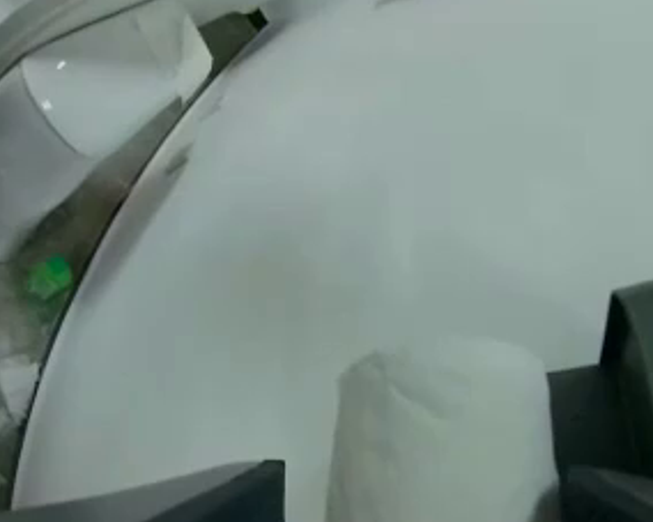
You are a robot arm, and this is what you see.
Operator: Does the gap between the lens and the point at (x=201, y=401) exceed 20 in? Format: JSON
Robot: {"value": false}
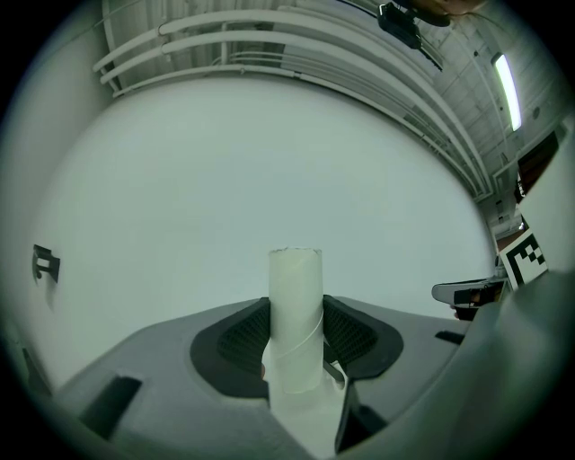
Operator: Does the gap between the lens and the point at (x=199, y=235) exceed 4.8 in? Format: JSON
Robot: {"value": true}
